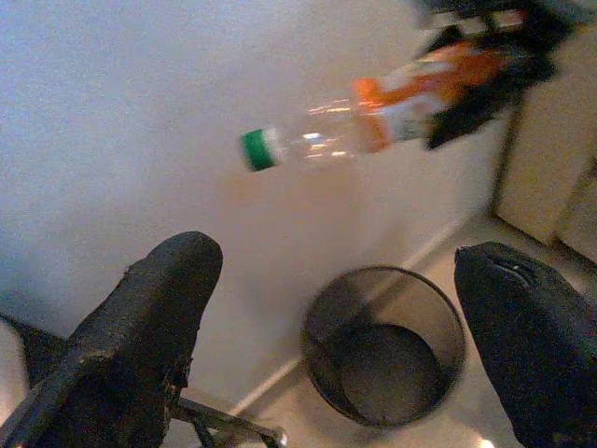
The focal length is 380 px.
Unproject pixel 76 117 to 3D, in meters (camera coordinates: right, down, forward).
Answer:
(-0.167, -0.080, 0.283)

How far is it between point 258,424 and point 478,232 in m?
0.65

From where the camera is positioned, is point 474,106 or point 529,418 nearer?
point 529,418

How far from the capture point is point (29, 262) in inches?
12.68

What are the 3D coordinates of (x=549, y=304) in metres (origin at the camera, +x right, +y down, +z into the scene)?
(0.044, 0.014, 0.067)

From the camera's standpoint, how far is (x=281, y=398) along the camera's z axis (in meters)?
0.82

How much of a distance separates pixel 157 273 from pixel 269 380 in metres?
0.75

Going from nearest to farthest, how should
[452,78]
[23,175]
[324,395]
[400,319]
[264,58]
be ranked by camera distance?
[452,78]
[23,175]
[264,58]
[324,395]
[400,319]

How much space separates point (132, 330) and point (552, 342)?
70 mm

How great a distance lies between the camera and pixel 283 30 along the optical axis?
34.0 cm

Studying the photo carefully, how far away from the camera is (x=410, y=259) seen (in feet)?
2.75

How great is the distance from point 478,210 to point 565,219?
173 mm

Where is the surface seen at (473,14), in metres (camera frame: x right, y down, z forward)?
(0.096, -0.117, 0.211)

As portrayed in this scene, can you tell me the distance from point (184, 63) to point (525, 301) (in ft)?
1.01

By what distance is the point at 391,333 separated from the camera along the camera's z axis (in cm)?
82.4

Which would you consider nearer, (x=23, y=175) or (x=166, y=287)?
(x=166, y=287)

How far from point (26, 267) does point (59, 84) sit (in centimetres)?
16.0

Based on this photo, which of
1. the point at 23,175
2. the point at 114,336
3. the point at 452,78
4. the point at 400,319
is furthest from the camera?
the point at 400,319

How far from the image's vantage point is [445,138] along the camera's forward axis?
272 mm

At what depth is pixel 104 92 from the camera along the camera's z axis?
0.933 feet

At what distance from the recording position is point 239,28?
0.32 metres

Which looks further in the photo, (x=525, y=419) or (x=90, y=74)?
(x=90, y=74)

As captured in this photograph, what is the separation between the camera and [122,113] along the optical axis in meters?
0.30
